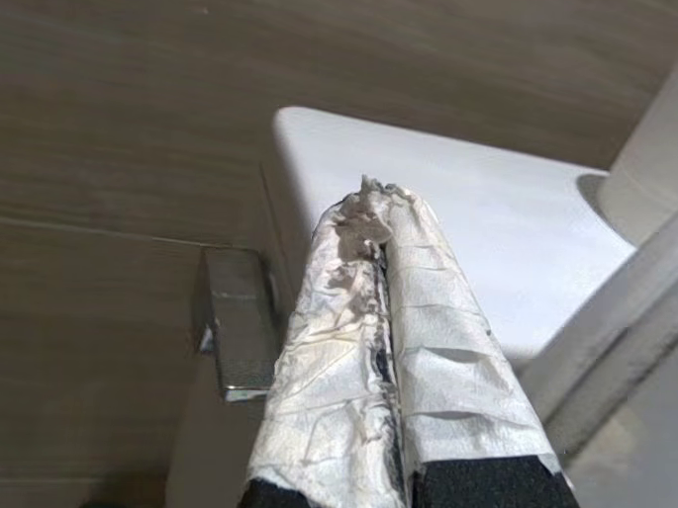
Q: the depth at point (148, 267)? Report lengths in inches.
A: 19.9 inches
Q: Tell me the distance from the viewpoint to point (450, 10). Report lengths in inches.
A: 17.3 inches
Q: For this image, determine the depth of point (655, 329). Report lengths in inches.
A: 7.2 inches
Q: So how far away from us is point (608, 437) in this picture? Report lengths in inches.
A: 7.7 inches
